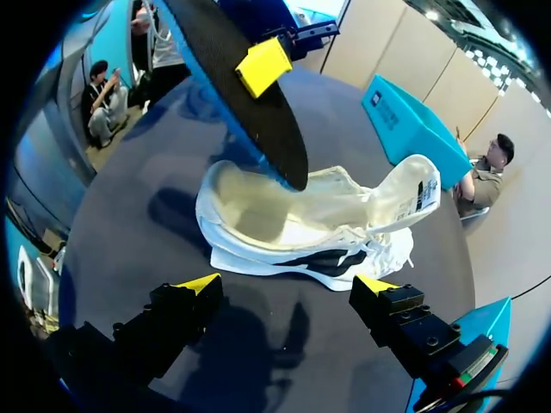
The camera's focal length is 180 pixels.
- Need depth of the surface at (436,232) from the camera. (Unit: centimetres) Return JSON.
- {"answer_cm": 32.7}
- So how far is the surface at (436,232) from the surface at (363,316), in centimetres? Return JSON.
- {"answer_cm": 40.1}
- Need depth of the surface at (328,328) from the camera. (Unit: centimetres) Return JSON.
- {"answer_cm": 19.0}
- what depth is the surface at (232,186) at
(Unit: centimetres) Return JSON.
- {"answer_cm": 15.2}
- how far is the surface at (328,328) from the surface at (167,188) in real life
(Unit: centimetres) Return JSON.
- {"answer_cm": 29.8}
